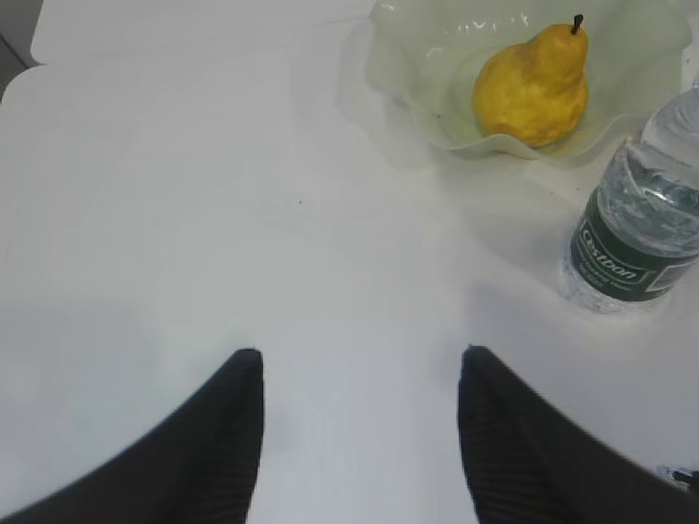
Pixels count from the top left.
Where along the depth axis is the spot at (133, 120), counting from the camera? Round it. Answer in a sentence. I'd estimate 45 cm.
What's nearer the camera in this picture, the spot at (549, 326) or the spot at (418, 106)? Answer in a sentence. The closer one is the spot at (549, 326).
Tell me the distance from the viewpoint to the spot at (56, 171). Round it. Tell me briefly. 43 cm, roughly.
